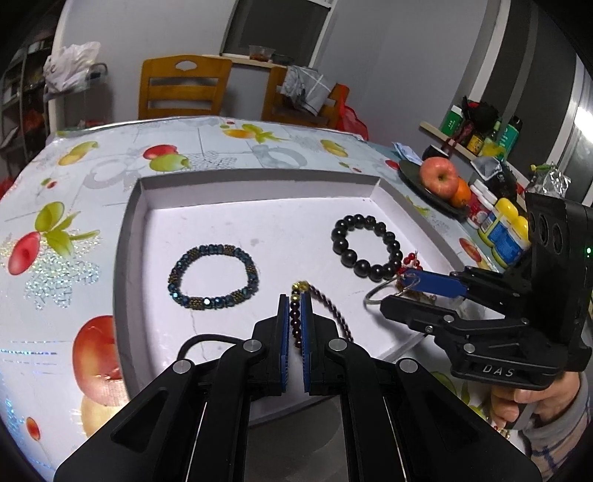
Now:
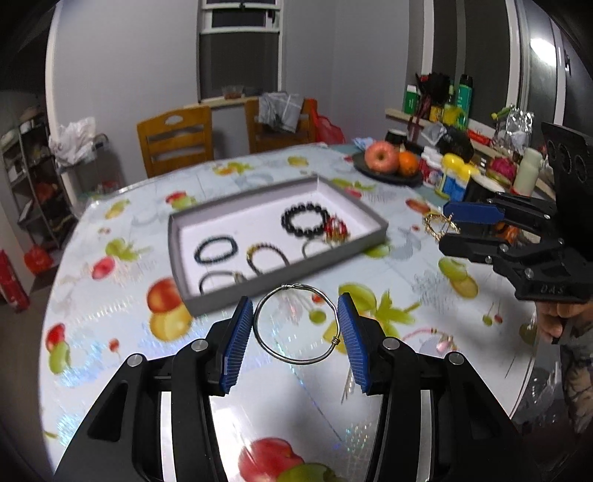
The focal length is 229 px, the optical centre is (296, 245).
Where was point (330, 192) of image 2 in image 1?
[394, 208]
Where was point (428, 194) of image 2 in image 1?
[473, 236]
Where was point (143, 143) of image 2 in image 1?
[144, 83]
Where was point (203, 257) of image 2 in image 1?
[185, 284]
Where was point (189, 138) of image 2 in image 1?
[197, 90]
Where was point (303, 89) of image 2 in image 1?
[337, 73]
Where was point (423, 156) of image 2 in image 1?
[474, 190]
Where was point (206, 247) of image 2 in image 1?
[195, 264]
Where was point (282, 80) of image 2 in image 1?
[316, 58]
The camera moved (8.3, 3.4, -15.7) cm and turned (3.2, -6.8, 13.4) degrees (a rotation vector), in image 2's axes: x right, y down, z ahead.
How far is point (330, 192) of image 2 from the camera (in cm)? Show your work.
Same point in image 1: (394, 208)
Lens distortion: too large to triangulate
Depth ~ 42.8 cm
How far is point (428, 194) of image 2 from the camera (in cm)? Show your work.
Same point in image 1: (473, 236)
Lens distortion: too large to triangulate
Depth ~ 49.8 cm
